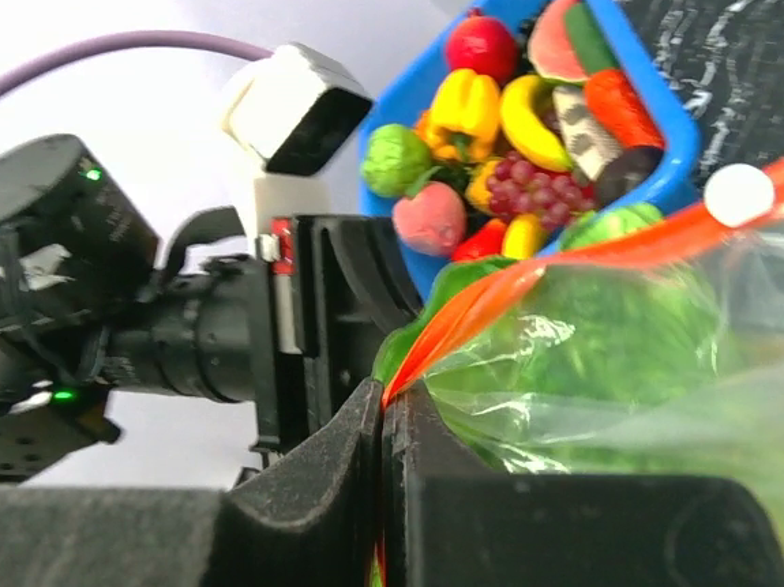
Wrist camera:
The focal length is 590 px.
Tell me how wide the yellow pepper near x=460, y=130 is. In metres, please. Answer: 0.069
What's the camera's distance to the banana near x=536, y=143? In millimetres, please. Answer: 537
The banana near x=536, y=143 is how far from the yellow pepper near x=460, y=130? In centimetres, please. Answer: 7.7
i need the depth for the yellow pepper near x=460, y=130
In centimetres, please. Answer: 56.8
